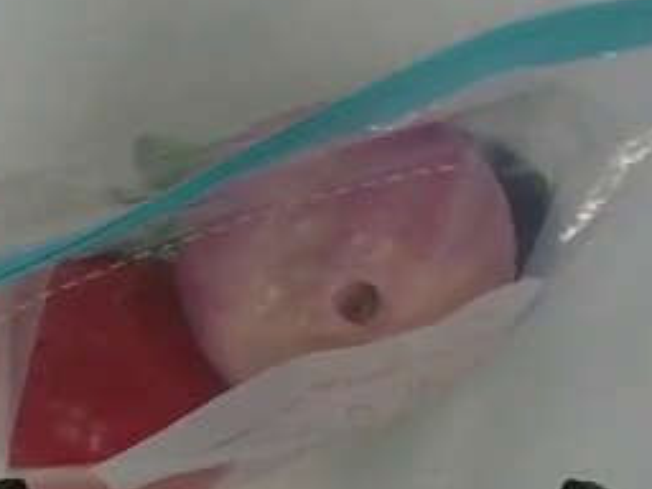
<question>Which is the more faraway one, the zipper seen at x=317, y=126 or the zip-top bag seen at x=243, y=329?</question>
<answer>The zip-top bag lies farther out.</answer>
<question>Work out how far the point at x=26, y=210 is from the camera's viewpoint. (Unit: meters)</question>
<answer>Close to 0.317 m.</answer>
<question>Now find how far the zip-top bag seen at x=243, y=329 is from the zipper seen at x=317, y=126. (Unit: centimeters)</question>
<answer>It comes to 6.3 cm.</answer>
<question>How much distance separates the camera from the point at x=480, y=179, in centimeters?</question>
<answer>23.0 cm, roughly.</answer>
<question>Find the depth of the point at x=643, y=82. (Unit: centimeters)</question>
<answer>It's roughly 35.6 cm from the lens.</answer>
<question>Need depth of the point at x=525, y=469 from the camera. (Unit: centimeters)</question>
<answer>Depth: 33.4 cm.</answer>
